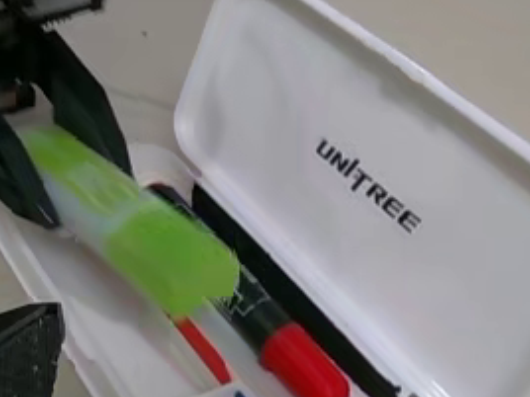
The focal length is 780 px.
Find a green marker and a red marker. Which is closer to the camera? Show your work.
Green marker: pixel (167, 255), depth ~ 26.3 cm
Red marker: pixel (285, 348), depth ~ 29.7 cm
Comparison: 26.3 < 29.7
Closer: green marker
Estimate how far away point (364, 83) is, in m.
0.293
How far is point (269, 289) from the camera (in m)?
0.324
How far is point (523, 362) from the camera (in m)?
0.264
